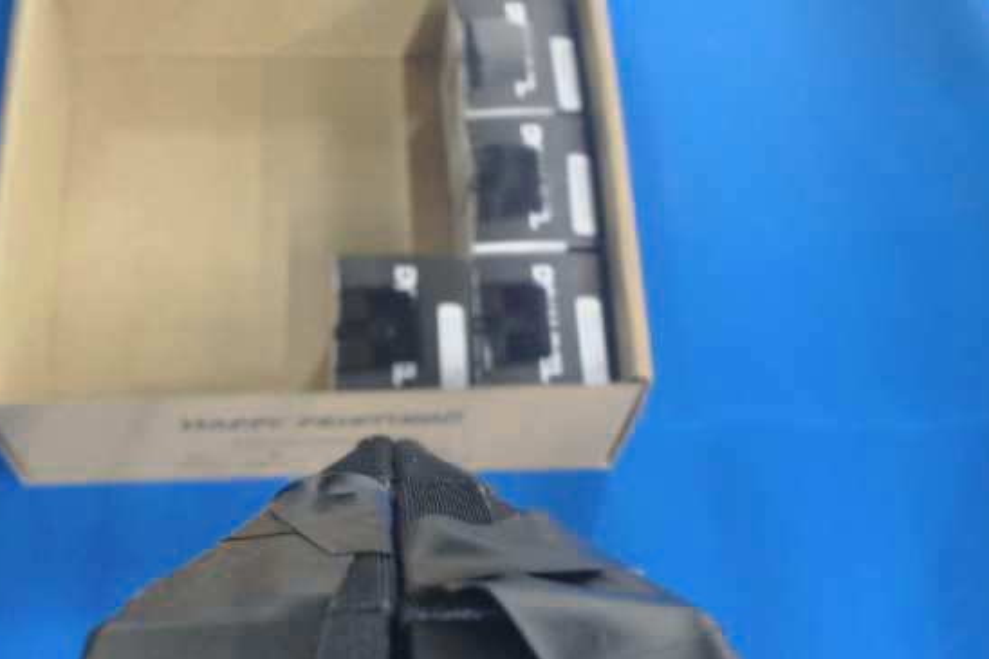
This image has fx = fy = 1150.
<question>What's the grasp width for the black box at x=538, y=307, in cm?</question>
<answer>4.6 centimetres</answer>
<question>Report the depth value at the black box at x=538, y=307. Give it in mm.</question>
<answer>405 millimetres</answer>
